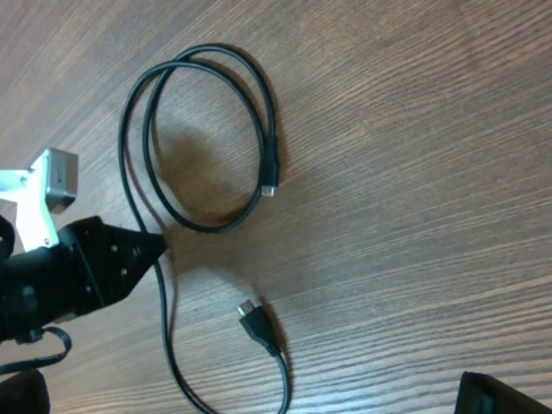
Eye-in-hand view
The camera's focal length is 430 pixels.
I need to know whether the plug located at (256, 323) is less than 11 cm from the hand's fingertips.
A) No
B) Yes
A) No
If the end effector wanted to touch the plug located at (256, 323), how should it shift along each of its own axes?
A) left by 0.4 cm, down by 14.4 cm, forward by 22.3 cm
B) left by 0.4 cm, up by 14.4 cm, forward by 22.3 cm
A) left by 0.4 cm, down by 14.4 cm, forward by 22.3 cm
